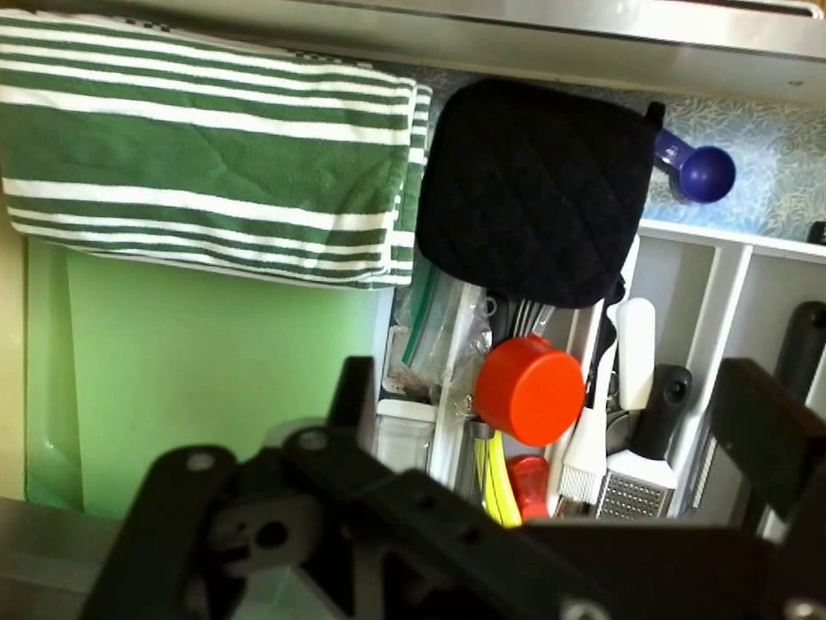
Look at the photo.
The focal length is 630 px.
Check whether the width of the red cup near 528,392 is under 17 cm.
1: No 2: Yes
2: Yes
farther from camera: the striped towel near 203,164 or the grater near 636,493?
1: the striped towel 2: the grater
2: the grater
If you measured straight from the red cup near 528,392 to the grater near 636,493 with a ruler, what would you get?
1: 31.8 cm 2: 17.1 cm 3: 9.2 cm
2: 17.1 cm
